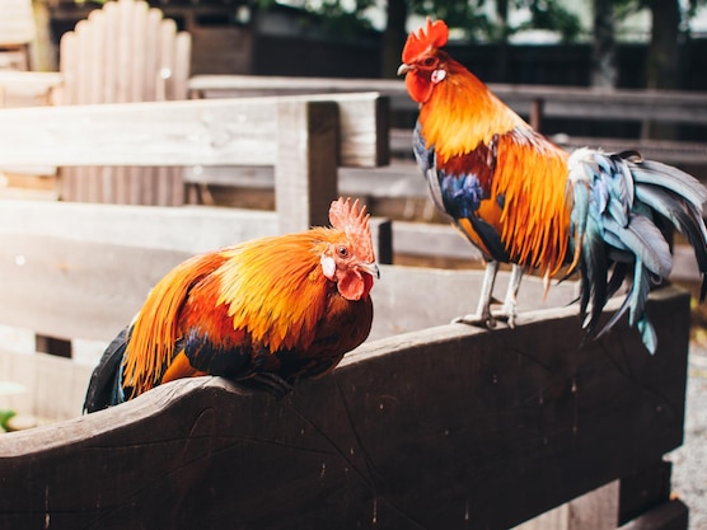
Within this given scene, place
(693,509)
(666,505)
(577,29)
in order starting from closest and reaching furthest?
(666,505), (693,509), (577,29)

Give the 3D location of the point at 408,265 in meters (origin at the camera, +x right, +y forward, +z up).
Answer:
(0.53, 8.43, 0.00)

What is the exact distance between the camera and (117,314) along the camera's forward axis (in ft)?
9.37

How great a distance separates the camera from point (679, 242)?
8.59 m

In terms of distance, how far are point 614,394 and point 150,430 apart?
1.26m

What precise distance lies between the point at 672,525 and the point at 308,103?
4.83ft

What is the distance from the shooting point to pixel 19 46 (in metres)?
6.51

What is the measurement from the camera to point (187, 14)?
1161 cm

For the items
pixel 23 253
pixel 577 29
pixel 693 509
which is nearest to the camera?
pixel 23 253

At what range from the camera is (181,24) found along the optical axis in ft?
39.8

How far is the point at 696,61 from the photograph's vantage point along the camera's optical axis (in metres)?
13.5

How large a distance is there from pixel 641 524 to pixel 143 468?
1.54 m

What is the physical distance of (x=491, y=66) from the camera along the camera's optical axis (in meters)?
14.7

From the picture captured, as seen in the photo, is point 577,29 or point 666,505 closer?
point 666,505

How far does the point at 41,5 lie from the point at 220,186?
3.36 meters

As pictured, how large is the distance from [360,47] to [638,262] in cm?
1320

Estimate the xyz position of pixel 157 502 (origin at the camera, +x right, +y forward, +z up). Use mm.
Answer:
(-256, 1154, -310)

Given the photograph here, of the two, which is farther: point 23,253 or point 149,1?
point 149,1

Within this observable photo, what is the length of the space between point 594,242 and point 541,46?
12.8m

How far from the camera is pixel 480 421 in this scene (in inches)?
68.4

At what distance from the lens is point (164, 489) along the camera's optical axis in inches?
45.8

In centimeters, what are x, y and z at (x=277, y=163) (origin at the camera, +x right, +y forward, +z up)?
(-21, 246, 28)

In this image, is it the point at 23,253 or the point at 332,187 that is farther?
the point at 23,253
